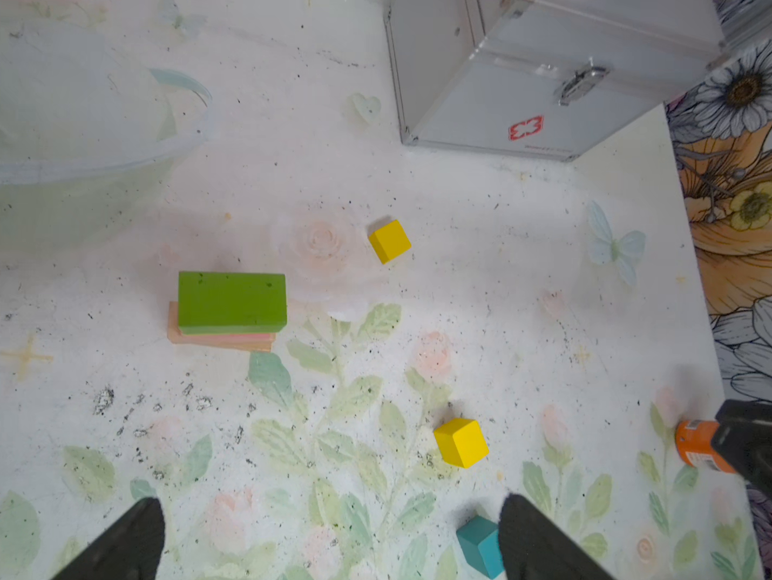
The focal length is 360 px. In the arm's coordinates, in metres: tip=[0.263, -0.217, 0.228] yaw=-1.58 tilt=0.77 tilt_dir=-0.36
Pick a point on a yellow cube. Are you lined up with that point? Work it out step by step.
Yellow cube: pixel (460, 438)
Spot straight below the gripper: (246, 447)
Error right in the image ~ 0.182 m
Error up in the image ~ 0.003 m
Image right, in the arm's axes = (cos(yaw), sin(yaw)) = (cos(-1.58), sin(-1.58)) = (-0.009, -1.000)
Image up, in the arm's axes = (-sin(yaw), cos(yaw)) = (1.000, -0.009)
Move = error right * image right + error up * image up = 0.182 * (-0.009, -1.000) + 0.003 * (1.000, -0.009) = (0.001, -0.182) m
New position = tip + move = (0.263, -0.217) + (0.001, -0.182) = (0.264, -0.399) m
Length of the move = sqrt(0.001**2 + (-0.182)**2) = 0.182 m
Lined up (within 0.02 m)? 0.182 >= 0.02, so no
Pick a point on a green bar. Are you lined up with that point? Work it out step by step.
Green bar: pixel (225, 302)
Spot straight below the gripper: (246, 447)
Error right in the image ~ -0.025 m
Error up in the image ~ 0.084 m
Image right, in the arm's axes = (cos(yaw), sin(yaw)) = (cos(-1.58), sin(-1.58)) = (-0.009, -1.000)
Image up, in the arm's axes = (-sin(yaw), cos(yaw)) = (1.000, -0.009)
Move = error right * image right + error up * image up = -0.025 * (-0.009, -1.000) + 0.084 * (1.000, -0.009) = (0.084, 0.024) m
New position = tip + move = (0.263, -0.217) + (0.084, 0.024) = (0.347, -0.193) m
Length of the move = sqrt(0.084**2 + 0.024**2) = 0.087 m
Lined up (within 0.02 m)? 0.087 >= 0.02, so no
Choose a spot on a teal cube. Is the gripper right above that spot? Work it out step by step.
Teal cube: pixel (478, 534)
Spot straight below the gripper: (246, 447)
Error right in the image ~ 0.201 m
Error up in the image ~ -0.074 m
Image right, in the arm's axes = (cos(yaw), sin(yaw)) = (cos(-1.58), sin(-1.58)) = (-0.009, -1.000)
Image up, in the arm's axes = (-sin(yaw), cos(yaw)) = (1.000, -0.009)
Move = error right * image right + error up * image up = 0.201 * (-0.009, -1.000) + (-0.074) * (1.000, -0.009) = (-0.076, -0.200) m
New position = tip + move = (0.263, -0.217) + (-0.076, -0.200) = (0.187, -0.417) m
Length of the move = sqrt((-0.076)**2 + (-0.200)**2) = 0.214 m
Lined up (within 0.02 m)? 0.214 >= 0.02, so no
